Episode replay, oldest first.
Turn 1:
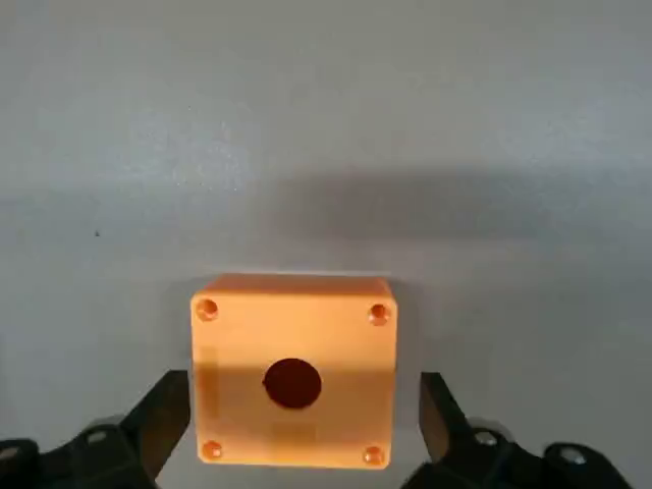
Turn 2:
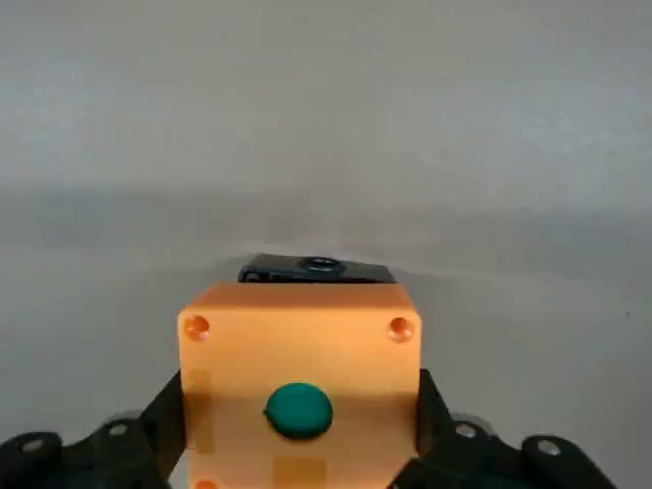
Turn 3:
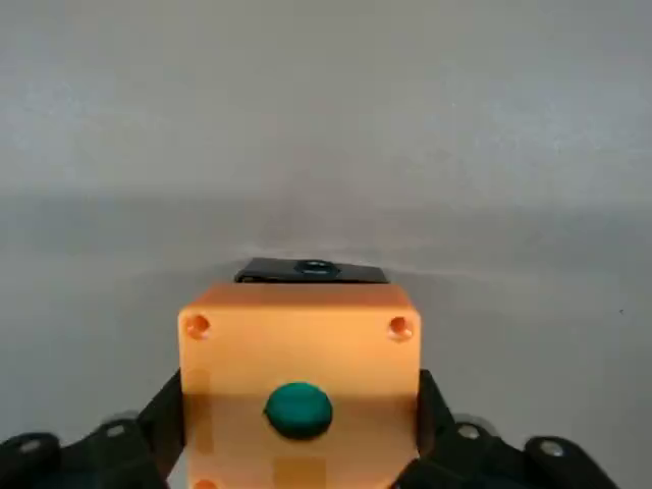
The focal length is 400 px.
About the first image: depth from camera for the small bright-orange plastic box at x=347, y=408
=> That's 0.152 m.
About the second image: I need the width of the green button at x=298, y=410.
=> 0.022 m, roughly.
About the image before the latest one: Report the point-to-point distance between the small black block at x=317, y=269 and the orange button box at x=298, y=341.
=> I'd say 0.065 m.
